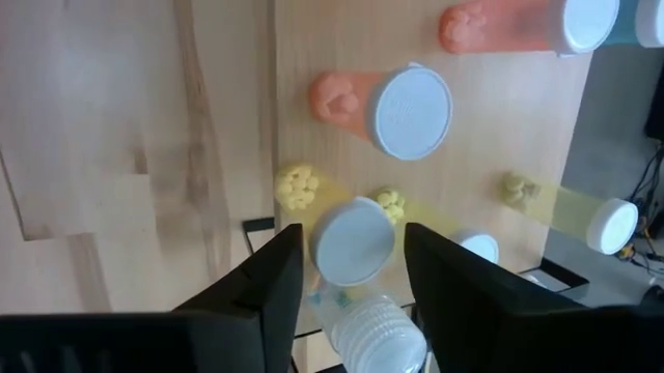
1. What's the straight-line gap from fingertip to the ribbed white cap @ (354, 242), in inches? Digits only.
0.3
